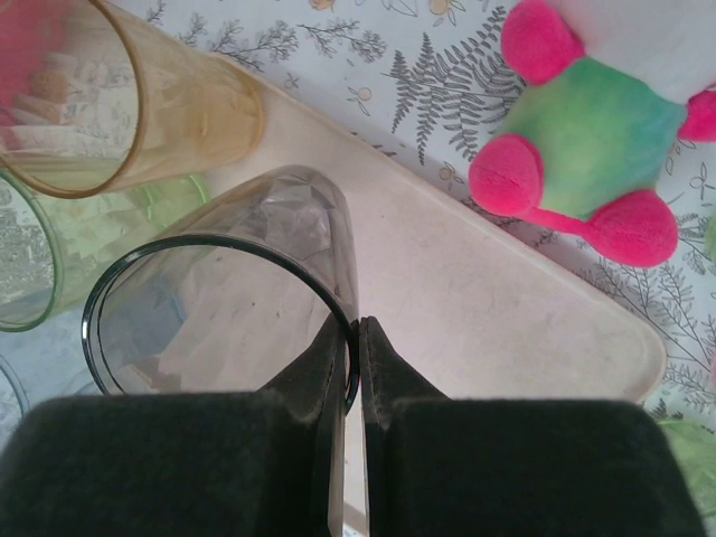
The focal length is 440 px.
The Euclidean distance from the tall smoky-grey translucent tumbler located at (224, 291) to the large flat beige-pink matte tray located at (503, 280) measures 18.8 centimeters.
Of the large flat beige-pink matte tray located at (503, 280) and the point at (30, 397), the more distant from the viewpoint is the large flat beige-pink matte tray located at (503, 280).
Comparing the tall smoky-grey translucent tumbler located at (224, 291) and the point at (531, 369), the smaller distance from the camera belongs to the tall smoky-grey translucent tumbler located at (224, 291).
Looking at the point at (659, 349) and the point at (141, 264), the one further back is the point at (659, 349).
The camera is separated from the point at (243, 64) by 29.6 centimeters.
